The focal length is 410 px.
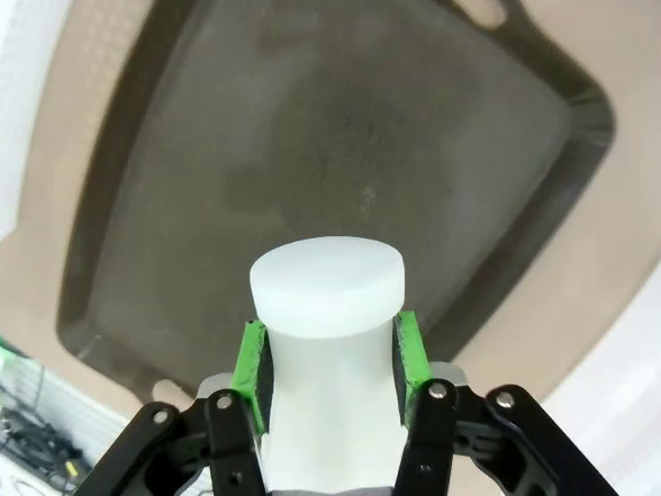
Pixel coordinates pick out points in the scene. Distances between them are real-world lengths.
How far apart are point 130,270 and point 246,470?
253 mm

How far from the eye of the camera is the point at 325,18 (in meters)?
0.21

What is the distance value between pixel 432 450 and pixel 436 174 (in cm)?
19.7

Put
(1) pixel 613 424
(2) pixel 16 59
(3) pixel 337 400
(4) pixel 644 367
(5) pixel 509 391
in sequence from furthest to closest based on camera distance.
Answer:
(1) pixel 613 424 > (4) pixel 644 367 > (2) pixel 16 59 > (3) pixel 337 400 > (5) pixel 509 391

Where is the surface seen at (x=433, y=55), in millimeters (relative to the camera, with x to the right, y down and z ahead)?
(61, -114, 219)

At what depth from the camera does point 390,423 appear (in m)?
0.14

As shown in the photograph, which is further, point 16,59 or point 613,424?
point 613,424

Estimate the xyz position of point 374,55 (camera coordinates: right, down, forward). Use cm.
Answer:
(2.6, -11.3, 22.2)

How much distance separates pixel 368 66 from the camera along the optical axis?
0.736ft

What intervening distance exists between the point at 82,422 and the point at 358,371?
701 millimetres

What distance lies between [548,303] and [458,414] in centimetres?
23.7

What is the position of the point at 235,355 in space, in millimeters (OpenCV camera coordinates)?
(-77, 88, 320)

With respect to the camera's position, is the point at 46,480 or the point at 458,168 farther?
the point at 46,480

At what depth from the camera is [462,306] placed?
0.28 meters

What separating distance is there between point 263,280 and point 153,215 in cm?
17.2

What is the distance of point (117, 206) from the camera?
10.44 inches

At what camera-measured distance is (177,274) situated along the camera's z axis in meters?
0.29

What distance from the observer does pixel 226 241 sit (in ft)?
0.90

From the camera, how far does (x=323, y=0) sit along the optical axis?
0.685 feet

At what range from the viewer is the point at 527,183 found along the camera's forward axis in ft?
0.81

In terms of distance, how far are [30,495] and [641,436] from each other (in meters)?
1.21

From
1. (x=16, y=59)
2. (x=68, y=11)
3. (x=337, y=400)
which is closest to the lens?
(x=337, y=400)

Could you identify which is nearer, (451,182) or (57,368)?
(451,182)
